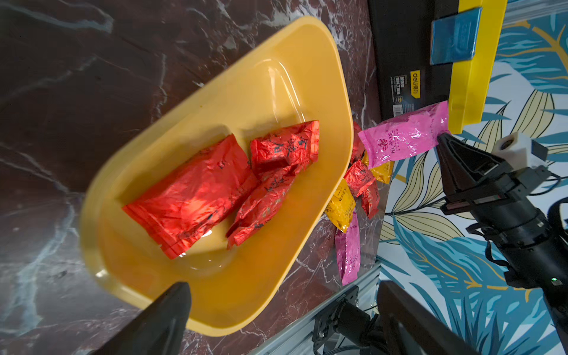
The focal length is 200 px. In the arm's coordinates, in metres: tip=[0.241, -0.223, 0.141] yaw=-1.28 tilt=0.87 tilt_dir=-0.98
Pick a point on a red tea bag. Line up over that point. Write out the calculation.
Red tea bag: pixel (202, 191)
Spot straight below the gripper: (191, 224)
Offset right in the image ≈ 0.010 m
Offset up in the image ≈ 0.024 m
Image right, in the arm's axes = (cos(yaw), sin(yaw)) = (cos(-1.28), sin(-1.28)) = (0.287, -0.958)
Image up, in the arm's axes = (-sin(yaw), cos(yaw)) = (0.958, 0.287)
Move = offset right × image right + offset up × image up = 0.010 × (0.287, -0.958) + 0.024 × (0.958, 0.287) = (0.026, -0.003) m
Goal = tip + move = (0.241, -0.223) + (0.026, -0.003) = (0.267, -0.226) m
Distance to move = √(0.026² + (-0.003)²) = 0.026 m
Already lined up (within 0.02 m)? 0.026 ≥ 0.02, so no
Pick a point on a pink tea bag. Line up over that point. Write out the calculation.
Pink tea bag: pixel (405, 136)
Spot straight below the gripper: (191, 224)
Offset right in the image ≈ 0.260 m
Offset up in the image ≈ 0.057 m
Image right, in the arm's axes = (cos(yaw), sin(yaw)) = (cos(-1.28), sin(-1.28)) = (0.287, -0.958)
Image up, in the arm's axes = (-sin(yaw), cos(yaw)) = (0.958, 0.287)
Move = offset right × image right + offset up × image up = 0.260 × (0.287, -0.958) + 0.057 × (0.958, 0.287) = (0.129, -0.233) m
Goal = tip + move = (0.241, -0.223) + (0.129, -0.233) = (0.370, -0.456) m
Distance to move = √(0.129² + (-0.233)²) = 0.266 m
Already lined up (within 0.02 m)? 0.266 ≥ 0.02, so no
